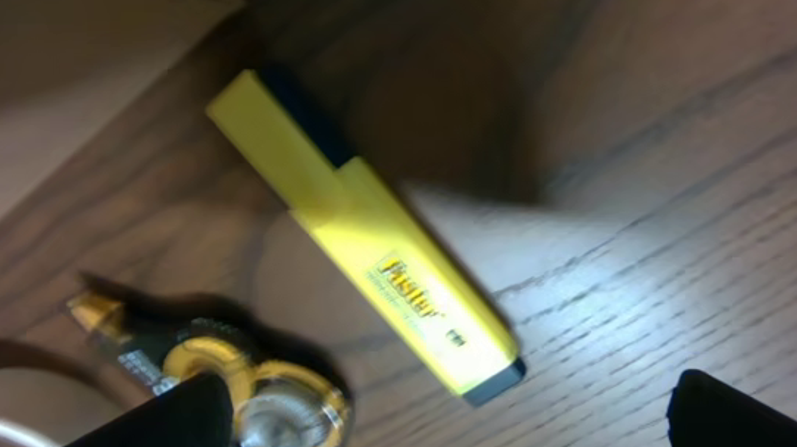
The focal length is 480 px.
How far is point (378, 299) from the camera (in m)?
0.14
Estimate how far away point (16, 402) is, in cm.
15.4
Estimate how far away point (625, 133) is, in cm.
13.2
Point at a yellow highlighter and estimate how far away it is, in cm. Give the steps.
Location: (347, 209)
Edges: (233, 80), (505, 390)
Size in the image = √((505 - 233)² + (390 - 80)²) = 412 px
Physical size ≈ 11.9 cm
Distance from the camera = focal length · physical size / size in the image = 480 · 11.9 / 412 = 13.9 cm
